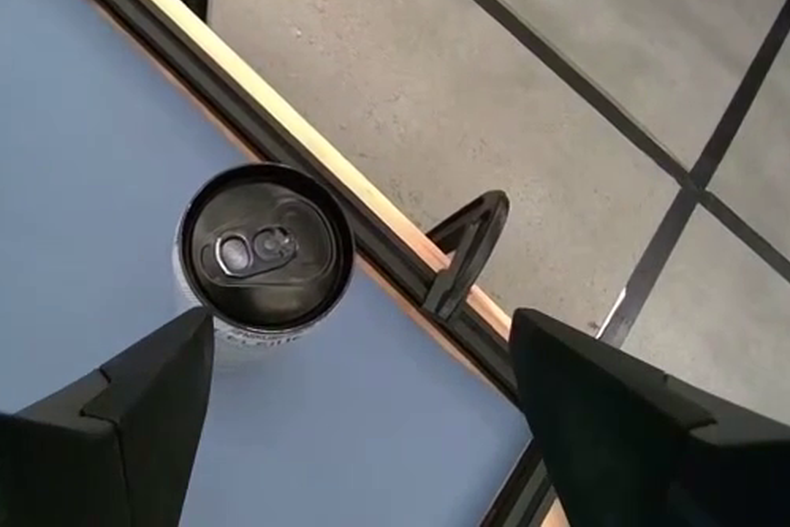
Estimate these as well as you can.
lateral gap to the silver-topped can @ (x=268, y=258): left 3cm
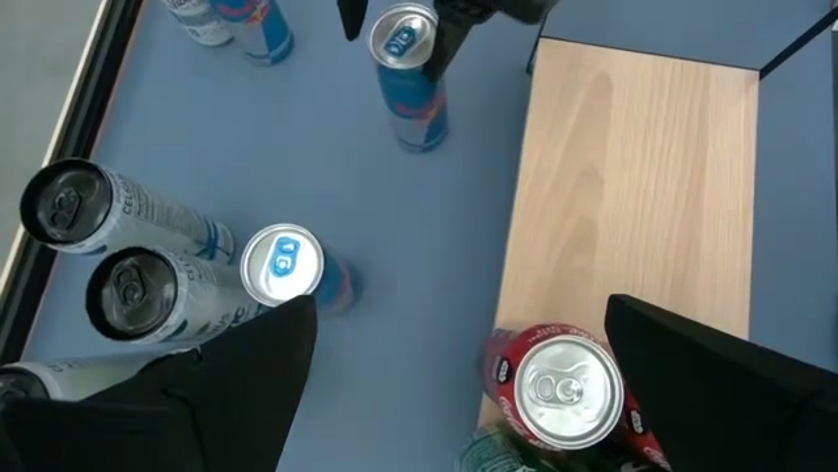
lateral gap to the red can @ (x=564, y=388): right 6cm
